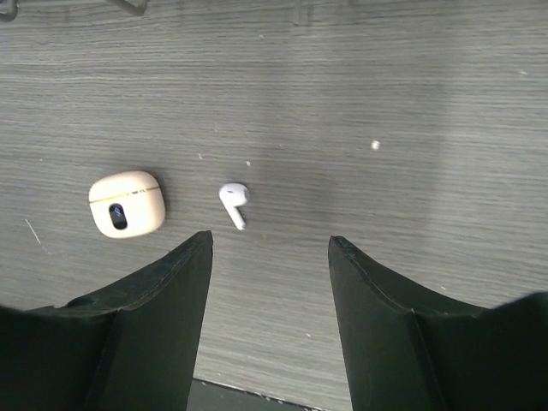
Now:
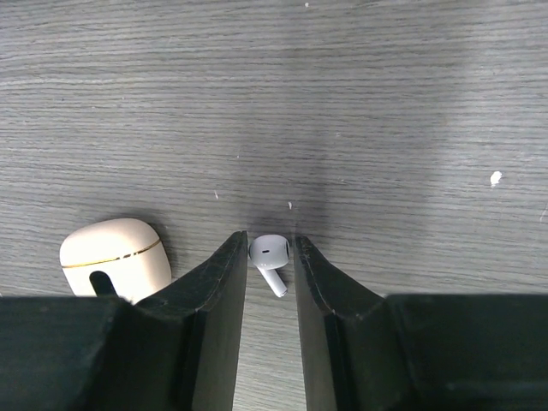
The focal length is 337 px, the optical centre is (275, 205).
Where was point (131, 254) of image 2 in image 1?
[138, 191]
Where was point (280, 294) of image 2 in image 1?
[240, 227]
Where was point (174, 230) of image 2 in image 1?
[169, 182]
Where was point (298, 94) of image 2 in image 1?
[254, 90]
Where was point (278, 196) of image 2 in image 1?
[241, 157]
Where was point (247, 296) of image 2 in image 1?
[217, 232]
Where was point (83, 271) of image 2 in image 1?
[104, 204]
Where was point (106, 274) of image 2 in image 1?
[121, 205]
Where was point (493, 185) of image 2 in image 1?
[373, 149]
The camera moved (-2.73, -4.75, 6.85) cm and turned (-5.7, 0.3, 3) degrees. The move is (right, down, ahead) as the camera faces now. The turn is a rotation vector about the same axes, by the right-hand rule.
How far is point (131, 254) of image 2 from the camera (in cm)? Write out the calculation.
In image 1: (138, 191)
Lens distortion: small
With the camera's turn undone = (138, 191) rotated by (5.7, -0.3, -3) degrees = (133, 164)
Parallax in y = 164 − 254 = -90 px
Pixels from centre = 164 − 205 = -41 px
Depth = (focal length × move down − pixels from centre × move ahead) / parallax = (337 × (-4.75) − (-41) × 6.85) / (-90) = (-1600.75 − (-280.85)) / (-90) = -1319.9 / (-90) = 14.7 cm
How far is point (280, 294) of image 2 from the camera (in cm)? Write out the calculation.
In image 1: (240, 227)
Lens distortion: small
With the camera's turn undone = (240, 227) rotated by (5.7, -0.3, -3) degrees = (239, 195)
Parallax in y = 195 − 294 = -99 px
Pixels from centre = 195 − 205 = -10 px
Depth = (focal length × move down − pixels from centre × move ahead) / parallax = (337 × (-4.75) − (-10) × 6.85) / (-99) = (-1600.75 − (-68.5)) / (-99) = -1532.25 / (-99) = 15.5 cm
